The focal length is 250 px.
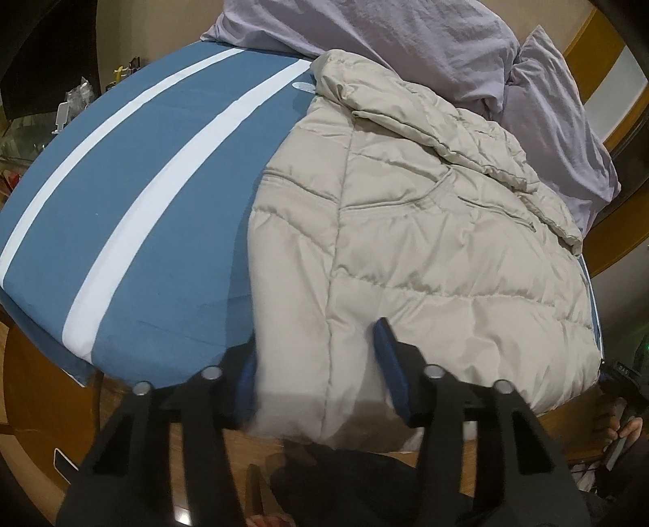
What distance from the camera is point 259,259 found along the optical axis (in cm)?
11.0

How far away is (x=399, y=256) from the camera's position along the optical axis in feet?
0.436

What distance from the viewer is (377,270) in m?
0.123

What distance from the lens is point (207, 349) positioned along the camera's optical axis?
0.359 ft

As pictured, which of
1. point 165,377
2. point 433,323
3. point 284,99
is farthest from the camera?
point 284,99

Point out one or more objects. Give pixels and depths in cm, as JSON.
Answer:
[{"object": "beige quilted puffer jacket", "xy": [426, 226], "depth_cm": 15.2}]

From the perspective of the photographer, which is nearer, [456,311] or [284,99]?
[456,311]

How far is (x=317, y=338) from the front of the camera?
94 mm

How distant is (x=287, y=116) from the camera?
22.2cm

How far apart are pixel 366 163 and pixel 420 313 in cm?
11.0

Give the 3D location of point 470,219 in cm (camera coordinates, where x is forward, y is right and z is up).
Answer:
(16.8, 11.5, 3.6)

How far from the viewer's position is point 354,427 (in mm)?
84

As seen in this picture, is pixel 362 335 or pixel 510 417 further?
pixel 362 335

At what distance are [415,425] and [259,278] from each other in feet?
0.269

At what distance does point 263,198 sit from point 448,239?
124 millimetres

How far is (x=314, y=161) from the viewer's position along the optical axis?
6.18 inches

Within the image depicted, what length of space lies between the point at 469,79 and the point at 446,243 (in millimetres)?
440

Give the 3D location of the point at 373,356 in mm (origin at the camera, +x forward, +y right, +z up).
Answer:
(100, 21, -39)
